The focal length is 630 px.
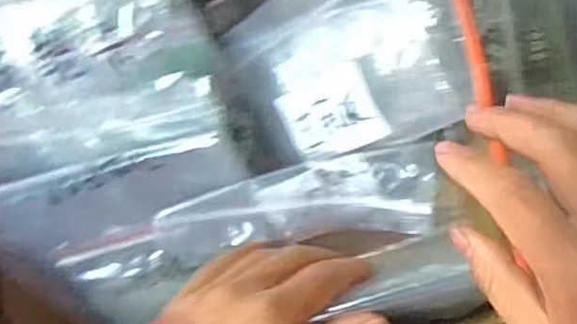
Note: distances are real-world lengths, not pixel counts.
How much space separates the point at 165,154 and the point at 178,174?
0.013m

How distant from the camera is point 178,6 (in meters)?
0.313

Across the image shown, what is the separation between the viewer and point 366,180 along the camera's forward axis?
32.6 centimetres

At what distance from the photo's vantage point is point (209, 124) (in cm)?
31.2

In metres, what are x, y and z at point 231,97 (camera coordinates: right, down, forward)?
(-0.028, -0.034, 0.357)

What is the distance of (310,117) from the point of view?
0.331 m

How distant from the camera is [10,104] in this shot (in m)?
0.335

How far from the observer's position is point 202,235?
0.327m

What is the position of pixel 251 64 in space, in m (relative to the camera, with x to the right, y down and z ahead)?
(-0.017, -0.049, 0.342)

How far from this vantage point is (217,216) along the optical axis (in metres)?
0.325

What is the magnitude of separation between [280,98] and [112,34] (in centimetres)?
8.3

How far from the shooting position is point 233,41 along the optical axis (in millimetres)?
341

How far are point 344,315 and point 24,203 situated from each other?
0.538 ft

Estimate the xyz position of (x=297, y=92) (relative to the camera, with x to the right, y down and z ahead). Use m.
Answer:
(0.006, -0.035, 0.332)

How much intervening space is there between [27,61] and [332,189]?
15.2cm

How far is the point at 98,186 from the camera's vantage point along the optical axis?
324mm
